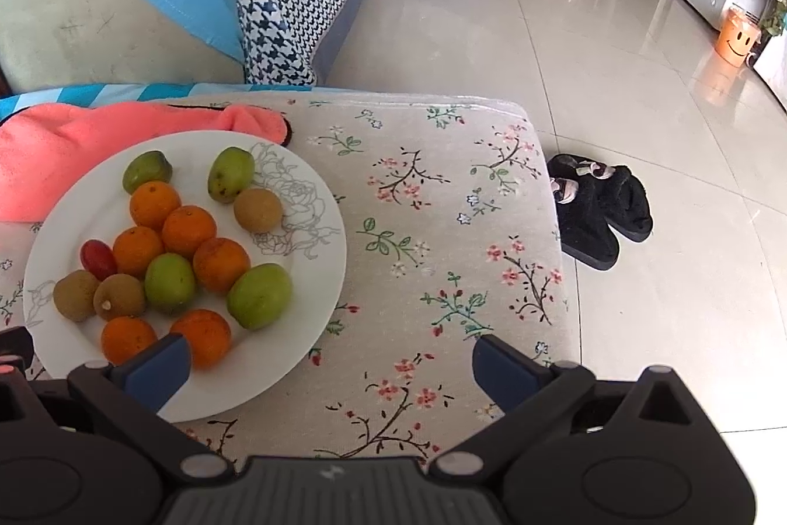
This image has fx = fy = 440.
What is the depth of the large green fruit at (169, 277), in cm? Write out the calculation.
True span ~ 3.3 cm
Edge pixels: (169, 253), (169, 314)
Apparent span = 314 - 253 = 61 px
Distance from the camera = focal length * true span / apparent span = 440 * 3.3 / 61 = 23.8 cm
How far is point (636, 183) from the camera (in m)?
0.644
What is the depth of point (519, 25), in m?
1.149
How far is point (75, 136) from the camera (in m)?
0.301
